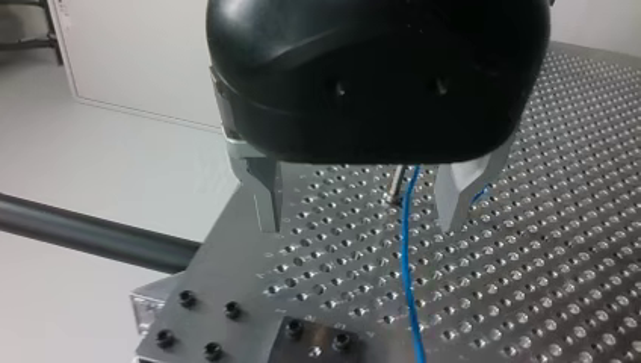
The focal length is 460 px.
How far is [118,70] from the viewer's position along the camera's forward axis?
63.21 inches

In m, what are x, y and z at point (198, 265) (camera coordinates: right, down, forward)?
(-0.088, 0.052, 0.324)

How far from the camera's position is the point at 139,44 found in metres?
1.52

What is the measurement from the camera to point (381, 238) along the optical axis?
36.6 centimetres

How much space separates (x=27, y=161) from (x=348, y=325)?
1508mm

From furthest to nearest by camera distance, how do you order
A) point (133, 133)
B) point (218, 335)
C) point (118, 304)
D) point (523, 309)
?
point (133, 133) → point (118, 304) → point (523, 309) → point (218, 335)

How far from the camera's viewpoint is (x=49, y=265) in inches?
46.66

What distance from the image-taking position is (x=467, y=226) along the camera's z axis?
390 mm

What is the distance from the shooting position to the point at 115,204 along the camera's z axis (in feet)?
4.46

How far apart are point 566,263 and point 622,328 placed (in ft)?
0.20

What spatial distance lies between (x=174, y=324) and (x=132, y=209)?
1.17m

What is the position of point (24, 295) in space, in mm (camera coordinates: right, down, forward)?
(-722, 251, 1111)

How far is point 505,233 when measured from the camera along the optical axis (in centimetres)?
38.8

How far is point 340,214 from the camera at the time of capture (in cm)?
38.5

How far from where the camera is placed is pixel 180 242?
14.74 inches

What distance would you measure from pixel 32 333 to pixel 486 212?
3.489ft

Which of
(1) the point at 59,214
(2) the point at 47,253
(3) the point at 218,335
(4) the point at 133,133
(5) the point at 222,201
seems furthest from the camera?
(4) the point at 133,133

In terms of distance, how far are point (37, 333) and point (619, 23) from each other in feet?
5.02

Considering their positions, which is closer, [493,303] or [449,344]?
[449,344]

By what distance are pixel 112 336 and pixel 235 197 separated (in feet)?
2.81

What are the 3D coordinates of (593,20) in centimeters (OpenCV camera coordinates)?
(63.9, -40.7, 109.4)

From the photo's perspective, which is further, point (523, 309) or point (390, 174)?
point (390, 174)

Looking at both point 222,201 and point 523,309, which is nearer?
point 523,309
